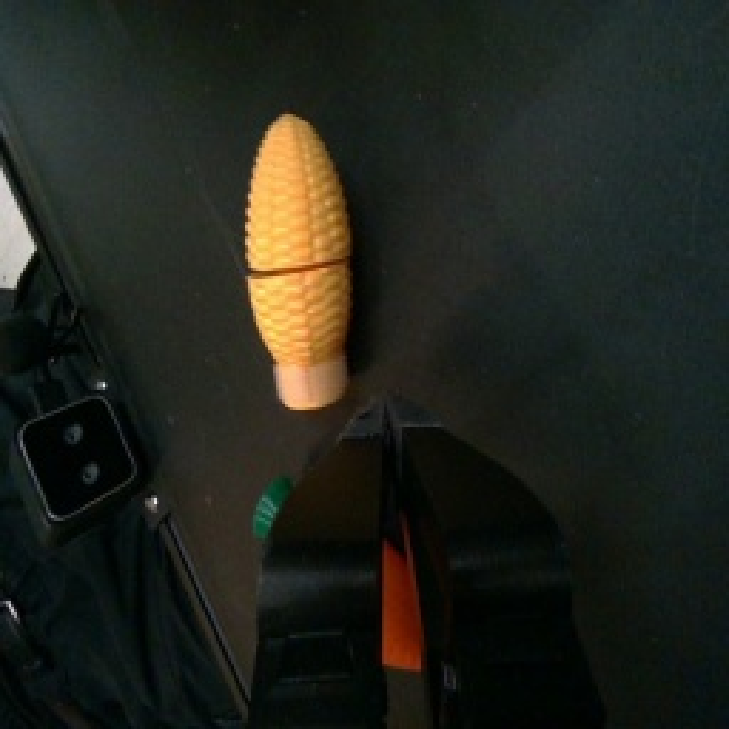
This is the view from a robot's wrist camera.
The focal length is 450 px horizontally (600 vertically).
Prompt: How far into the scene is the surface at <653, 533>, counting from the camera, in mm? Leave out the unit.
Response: 136

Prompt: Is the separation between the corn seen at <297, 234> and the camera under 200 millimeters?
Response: Yes.

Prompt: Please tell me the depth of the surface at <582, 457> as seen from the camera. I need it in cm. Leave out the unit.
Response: 14.3

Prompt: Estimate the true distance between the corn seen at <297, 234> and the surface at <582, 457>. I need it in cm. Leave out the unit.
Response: 10.5

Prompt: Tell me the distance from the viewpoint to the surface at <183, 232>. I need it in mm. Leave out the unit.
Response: 214

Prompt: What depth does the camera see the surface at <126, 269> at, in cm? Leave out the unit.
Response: 23.6

